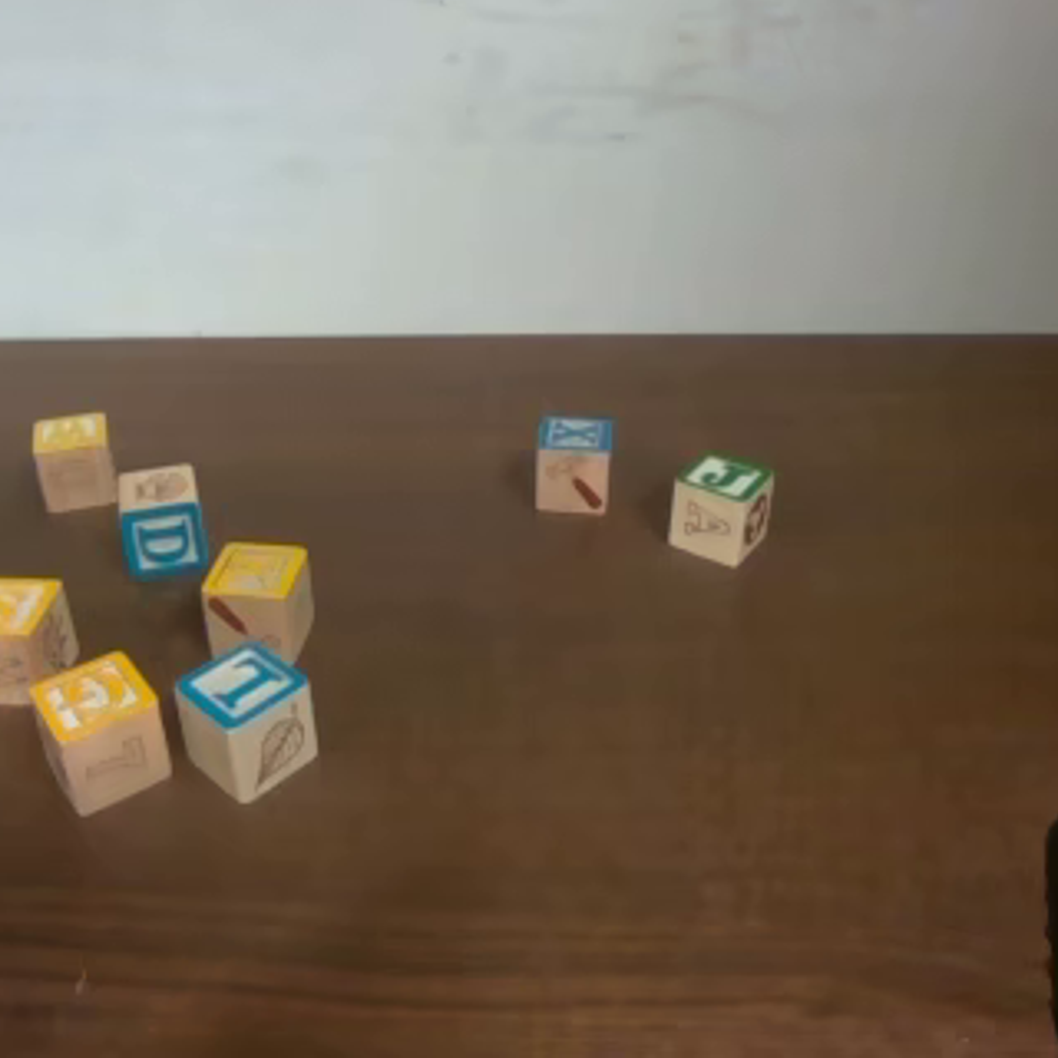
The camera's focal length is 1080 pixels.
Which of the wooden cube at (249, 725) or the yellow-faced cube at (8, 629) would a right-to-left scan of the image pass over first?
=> the wooden cube
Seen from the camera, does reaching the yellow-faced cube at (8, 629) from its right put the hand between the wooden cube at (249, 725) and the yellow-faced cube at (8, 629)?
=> yes
